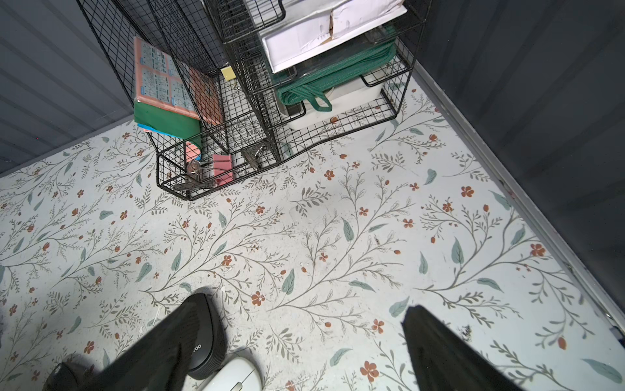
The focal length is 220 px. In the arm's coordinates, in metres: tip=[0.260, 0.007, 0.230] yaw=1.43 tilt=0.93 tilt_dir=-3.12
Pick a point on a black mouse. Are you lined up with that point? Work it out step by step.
Black mouse: pixel (209, 351)
Where the gripper would land if lowered straight down: (339, 308)
Offset right in the picture: about -0.167 m
Offset up in the picture: about -0.048 m
Picture right, in the arm's axes = (cos(yaw), sin(yaw)) = (cos(1.43), sin(1.43)) = (0.140, 0.990)
Picture up, in the arm's axes = (-sin(yaw), cos(yaw)) = (-0.990, 0.140)
Move = offset right * picture right + offset up * picture up = -0.167 * (0.140, 0.990) + (-0.048) * (-0.990, 0.140) = (0.024, -0.172) m
New position = tip + move = (0.260, 0.007) + (0.024, -0.172) = (0.284, -0.165) m
Length of the move = sqrt(0.024^2 + (-0.172)^2) = 0.174 m
Lined up (within 0.02 m)? 0.174 >= 0.02, so no
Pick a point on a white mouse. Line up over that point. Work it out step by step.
White mouse: pixel (237, 376)
Where the gripper would land if lowered straight down: (339, 308)
Offset right in the picture: about -0.127 m
Offset up in the picture: about -0.072 m
Picture right, in the arm's axes = (cos(yaw), sin(yaw)) = (cos(1.43), sin(1.43)) = (0.140, 0.990)
Picture up, in the arm's axes = (-sin(yaw), cos(yaw)) = (-0.990, 0.140)
Move = offset right * picture right + offset up * picture up = -0.127 * (0.140, 0.990) + (-0.072) * (-0.990, 0.140) = (0.053, -0.136) m
New position = tip + move = (0.260, 0.007) + (0.053, -0.136) = (0.313, -0.129) m
Length of the move = sqrt(0.053^2 + (-0.136)^2) = 0.146 m
Lined up before moving (within 0.02 m)? 0.146 >= 0.02, so no
